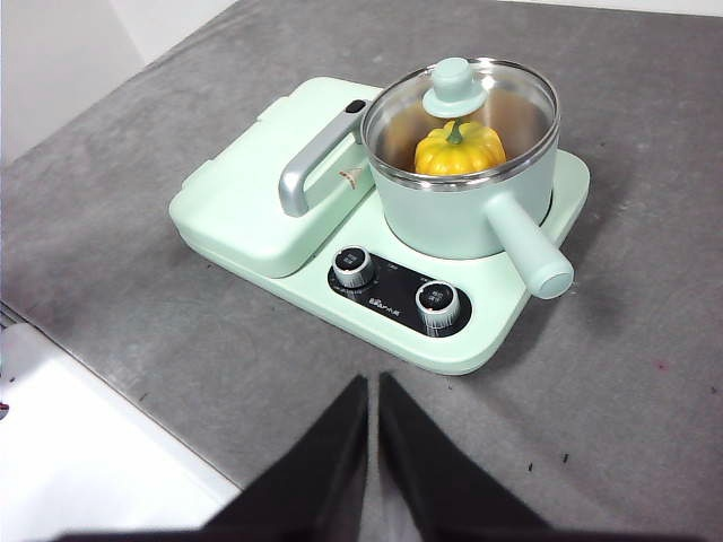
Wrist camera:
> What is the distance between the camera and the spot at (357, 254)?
43.7 cm
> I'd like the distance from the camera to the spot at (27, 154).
82.1 cm
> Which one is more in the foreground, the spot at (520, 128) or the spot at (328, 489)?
the spot at (328, 489)
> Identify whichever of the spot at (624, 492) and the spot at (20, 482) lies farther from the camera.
the spot at (20, 482)
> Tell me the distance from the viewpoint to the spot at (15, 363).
54.0 cm
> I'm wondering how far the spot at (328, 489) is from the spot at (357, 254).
36.5 cm
